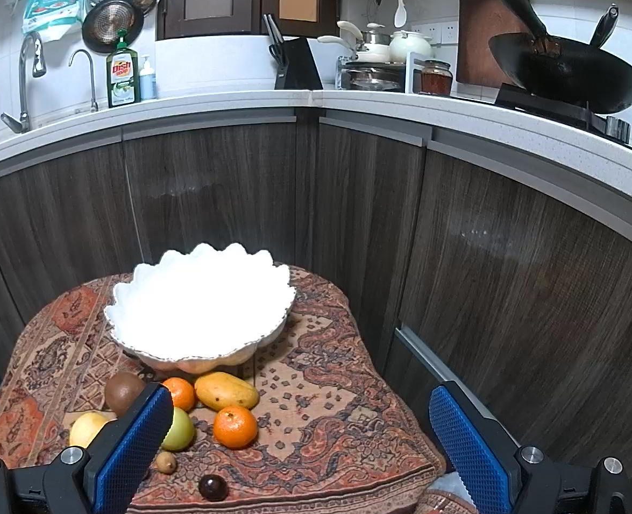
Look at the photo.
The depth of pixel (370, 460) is 29.6 centimeters.
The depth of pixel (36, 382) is 33.1 centimeters.
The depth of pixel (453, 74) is 92.9 centimeters.
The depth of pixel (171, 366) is 35.6 centimeters.
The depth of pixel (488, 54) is 76.6 centimeters.
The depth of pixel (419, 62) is 89.9 centimeters.
